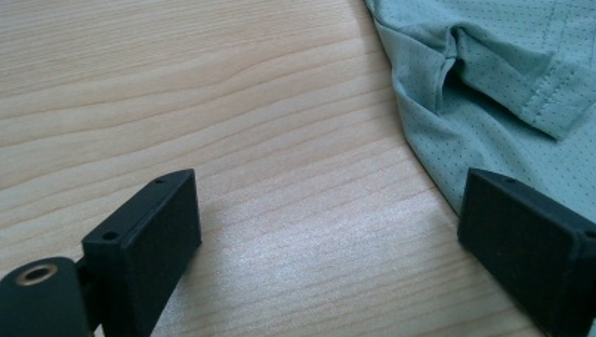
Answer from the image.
### Please report the distance between the lens and the spot at [527, 300]. Use mm.
70 mm, roughly.

### In this picture, how far from the camera is the spot at [166, 247]? Use mm.
Estimated at 71 mm.

### Depth reading at the spot at [56, 129]? Use mm.
120 mm.

### Could you estimate how far the spot at [515, 229] is from the camera? Use mm.
Estimated at 71 mm.

### depth of the spot at [62, 87]
Use mm.
Its depth is about 130 mm.

### i need the depth for the spot at [546, 50]
Use mm.
Close to 107 mm.

### For this image, determine the depth of the spot at [312, 30]. Use mm.
Looks like 146 mm.

### The spot at [56, 129] to the spot at [515, 229], how far? Use mm.
Just about 151 mm.

